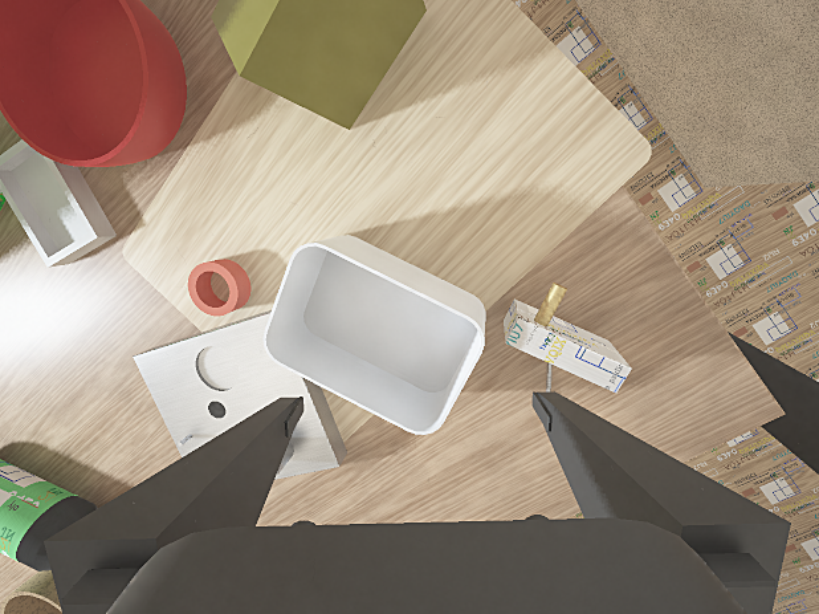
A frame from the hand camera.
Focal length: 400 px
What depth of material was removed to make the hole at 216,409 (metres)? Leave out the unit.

0.015

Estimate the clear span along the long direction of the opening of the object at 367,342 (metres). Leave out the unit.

0.140

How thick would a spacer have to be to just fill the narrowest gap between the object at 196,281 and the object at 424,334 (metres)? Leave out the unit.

0.051

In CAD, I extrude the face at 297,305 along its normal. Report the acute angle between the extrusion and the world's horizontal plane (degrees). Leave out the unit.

0

